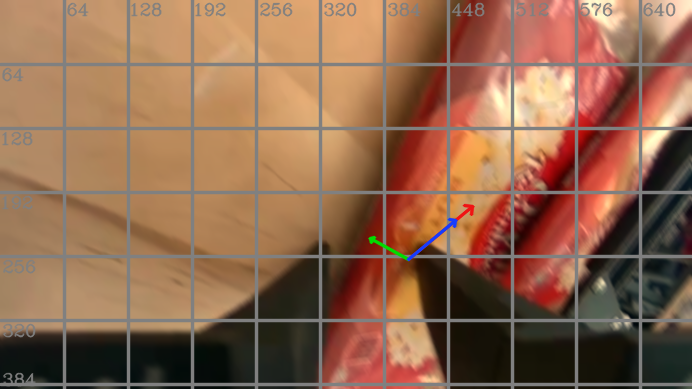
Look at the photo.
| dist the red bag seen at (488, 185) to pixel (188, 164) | 85 mm |
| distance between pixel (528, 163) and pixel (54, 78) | 125 mm |
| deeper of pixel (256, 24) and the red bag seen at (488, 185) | the red bag seen at (488, 185) |
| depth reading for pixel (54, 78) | 62 mm |
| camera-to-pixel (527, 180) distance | 118 mm |
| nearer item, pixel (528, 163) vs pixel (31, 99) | pixel (31, 99) |
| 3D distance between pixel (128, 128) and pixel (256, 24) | 34 mm |
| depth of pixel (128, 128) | 70 mm |
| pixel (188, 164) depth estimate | 78 mm |
